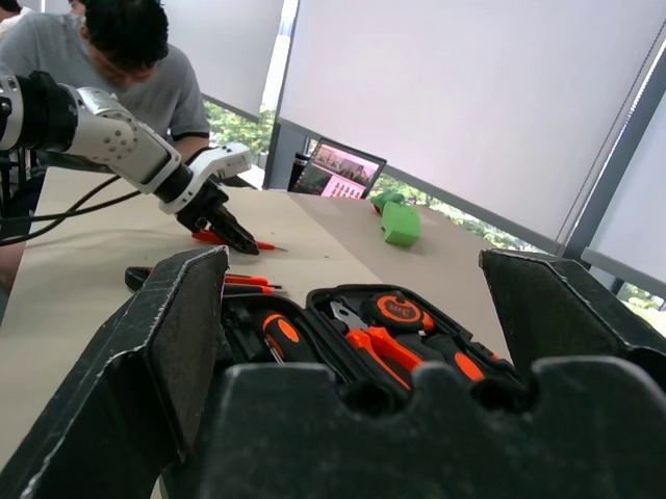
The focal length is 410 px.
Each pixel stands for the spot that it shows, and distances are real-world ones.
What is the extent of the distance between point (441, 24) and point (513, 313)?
1.155 meters

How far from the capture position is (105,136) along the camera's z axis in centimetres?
35.9

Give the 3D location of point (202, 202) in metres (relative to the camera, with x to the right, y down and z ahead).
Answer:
(-0.139, -0.050, 0.457)

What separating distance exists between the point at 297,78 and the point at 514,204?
1014 mm

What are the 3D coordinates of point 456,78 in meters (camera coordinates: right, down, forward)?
(0.322, -0.421, 1.021)

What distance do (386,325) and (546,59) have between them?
775 millimetres

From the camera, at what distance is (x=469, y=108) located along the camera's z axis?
993mm

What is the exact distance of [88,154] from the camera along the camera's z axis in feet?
1.184

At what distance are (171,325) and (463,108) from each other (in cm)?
106.9

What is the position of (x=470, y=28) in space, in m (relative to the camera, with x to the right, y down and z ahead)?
(0.347, -0.527, 0.984)

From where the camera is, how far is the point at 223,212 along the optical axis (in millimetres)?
475

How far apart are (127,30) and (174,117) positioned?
0.648 feet

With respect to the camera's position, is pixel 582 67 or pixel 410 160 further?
pixel 410 160

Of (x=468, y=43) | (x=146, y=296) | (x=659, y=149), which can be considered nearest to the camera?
(x=146, y=296)

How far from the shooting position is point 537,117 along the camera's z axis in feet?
2.850

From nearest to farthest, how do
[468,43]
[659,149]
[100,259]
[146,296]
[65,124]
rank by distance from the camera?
[146,296] → [65,124] → [100,259] → [659,149] → [468,43]

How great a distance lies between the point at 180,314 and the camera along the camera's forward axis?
0.221 ft

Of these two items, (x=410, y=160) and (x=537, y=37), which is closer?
(x=537, y=37)

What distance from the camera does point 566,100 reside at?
825 millimetres

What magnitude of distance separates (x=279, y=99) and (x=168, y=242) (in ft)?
4.317

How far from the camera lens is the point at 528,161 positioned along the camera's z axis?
0.885 m

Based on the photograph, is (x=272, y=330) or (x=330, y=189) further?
(x=330, y=189)

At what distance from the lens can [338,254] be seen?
1.897ft
